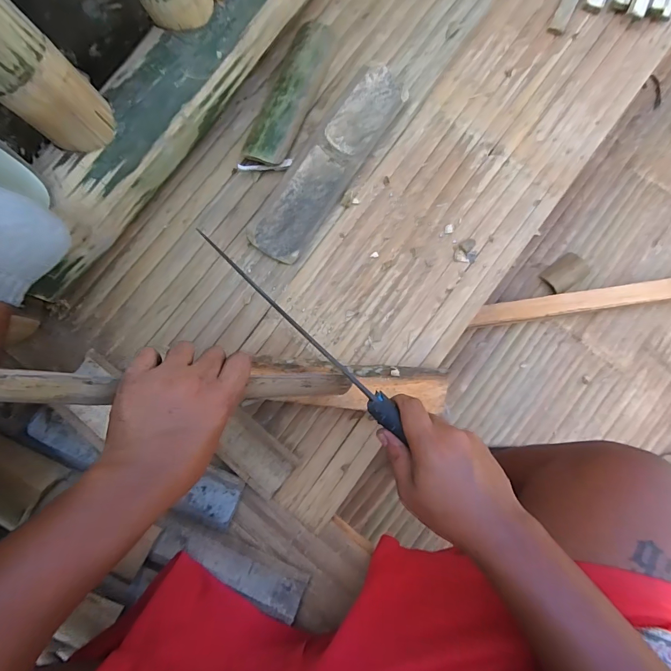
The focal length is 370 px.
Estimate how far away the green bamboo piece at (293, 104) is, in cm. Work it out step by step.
Edges: (318, 21), (259, 170)
True span ~ 21.5 cm
Span in pixels = sqrt((318 - 259)**2 + (170 - 21)**2) = 160 px
Distance = focal length * true span / span in pixels = 370 * 21.5 / 160 = 49.7 cm
